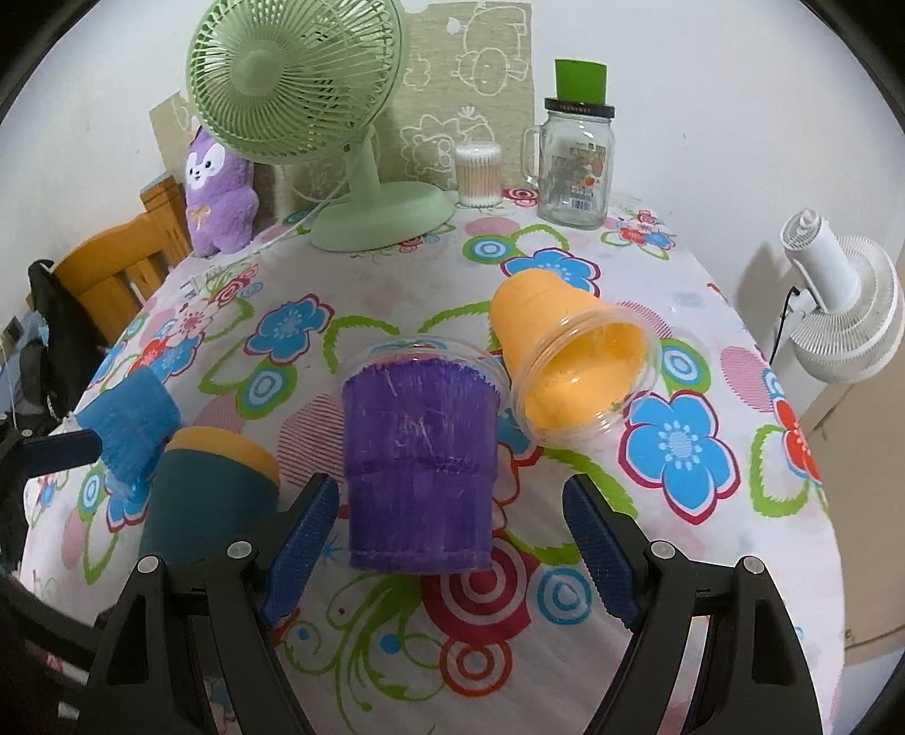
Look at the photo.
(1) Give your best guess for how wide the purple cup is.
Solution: 5.5 centimeters
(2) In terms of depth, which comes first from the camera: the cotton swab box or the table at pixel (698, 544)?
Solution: the table
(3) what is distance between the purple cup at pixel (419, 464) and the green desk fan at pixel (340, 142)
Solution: 28.4 centimeters
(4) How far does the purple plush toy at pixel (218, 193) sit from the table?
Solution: 57.8 centimeters
